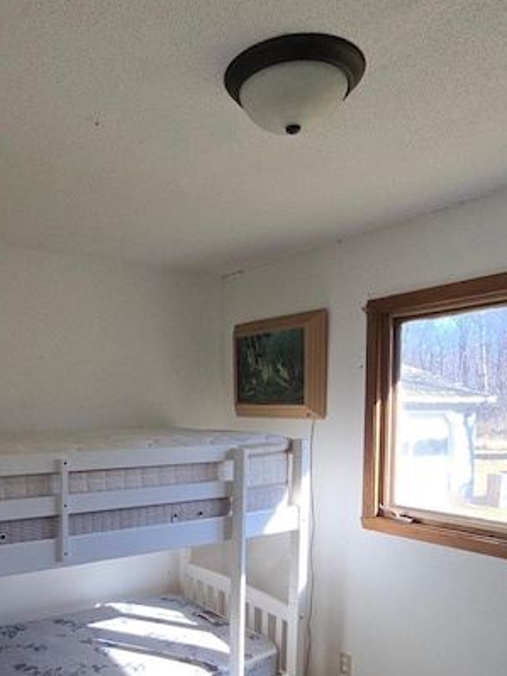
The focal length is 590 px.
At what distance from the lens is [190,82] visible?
1464mm

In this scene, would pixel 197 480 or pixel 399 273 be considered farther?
pixel 399 273

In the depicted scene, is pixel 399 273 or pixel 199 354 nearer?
pixel 399 273

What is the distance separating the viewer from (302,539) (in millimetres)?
2441

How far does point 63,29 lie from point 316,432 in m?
1.96

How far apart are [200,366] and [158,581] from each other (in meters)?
1.23

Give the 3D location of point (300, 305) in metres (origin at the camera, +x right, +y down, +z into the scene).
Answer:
(0.20, -0.12, 2.95)

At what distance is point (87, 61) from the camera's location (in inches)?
53.3

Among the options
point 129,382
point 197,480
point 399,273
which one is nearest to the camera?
point 197,480

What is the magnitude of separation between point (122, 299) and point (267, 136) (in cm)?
154

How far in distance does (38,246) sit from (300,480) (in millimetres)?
1605

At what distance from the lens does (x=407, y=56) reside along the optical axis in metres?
1.43

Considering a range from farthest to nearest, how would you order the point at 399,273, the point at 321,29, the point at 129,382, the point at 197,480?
the point at 129,382
the point at 399,273
the point at 197,480
the point at 321,29

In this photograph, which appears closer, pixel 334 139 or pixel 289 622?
pixel 334 139

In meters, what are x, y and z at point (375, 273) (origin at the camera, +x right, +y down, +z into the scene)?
(0.48, -0.23, 2.65)

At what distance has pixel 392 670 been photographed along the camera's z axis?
2.31 metres

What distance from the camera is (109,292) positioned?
120 inches

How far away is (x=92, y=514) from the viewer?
1.83 m

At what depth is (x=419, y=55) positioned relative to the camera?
142cm

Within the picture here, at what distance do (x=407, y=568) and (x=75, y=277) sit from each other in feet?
6.69

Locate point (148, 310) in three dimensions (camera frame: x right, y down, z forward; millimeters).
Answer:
(-575, -116, 3176)

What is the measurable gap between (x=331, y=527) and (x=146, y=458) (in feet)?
3.58

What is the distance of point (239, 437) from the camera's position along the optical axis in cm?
242
